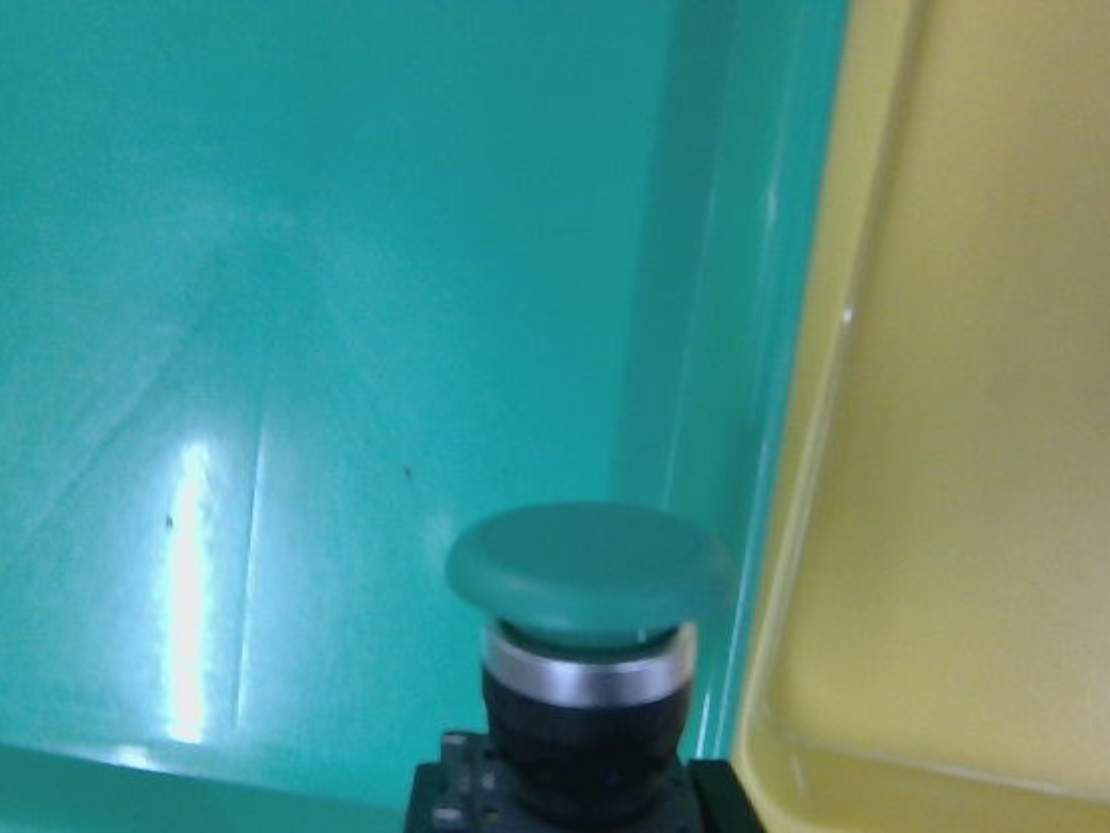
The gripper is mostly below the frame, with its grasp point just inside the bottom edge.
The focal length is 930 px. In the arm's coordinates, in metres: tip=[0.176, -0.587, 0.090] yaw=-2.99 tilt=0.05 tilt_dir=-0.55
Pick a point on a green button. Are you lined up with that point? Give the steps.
Green button: at (592, 573)
Going straight down, the gripper lands at: (571, 815)
Offset right in the image ≈ 0.003 m
Offset up in the image ≈ 0.046 m
Image right, in the arm's axes = (cos(yaw), sin(yaw)) = (cos(-2.99), sin(-2.99)) = (-0.989, -0.151)
Image up, in the arm's axes = (-sin(yaw), cos(yaw)) = (0.151, -0.989)
Move = offset right × image right + offset up × image up = 0.003 × (-0.989, -0.151) + 0.046 × (0.151, -0.989) = (0.004, -0.046) m
Target = tip + move = (0.176, -0.587) + (0.004, -0.046) = (0.180, -0.633) m
Length of the move = √(0.004² + (-0.046)²) = 0.046 m
Lined up (within 0.02 m)? 0.046 ≥ 0.02, so no
